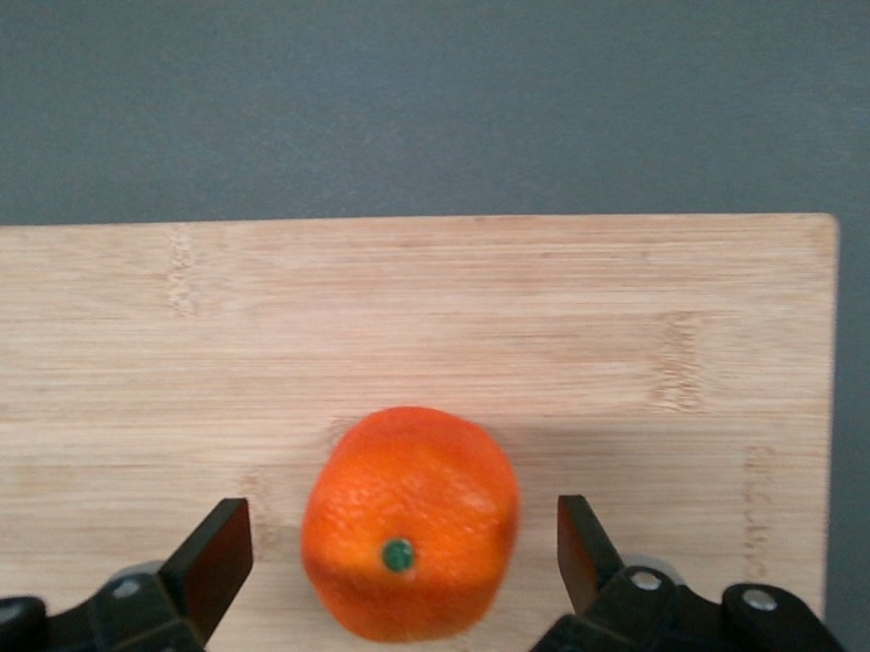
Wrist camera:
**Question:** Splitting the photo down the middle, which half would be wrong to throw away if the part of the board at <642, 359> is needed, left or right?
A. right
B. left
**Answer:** A.

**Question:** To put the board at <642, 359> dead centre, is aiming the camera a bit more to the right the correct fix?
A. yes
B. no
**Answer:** A.

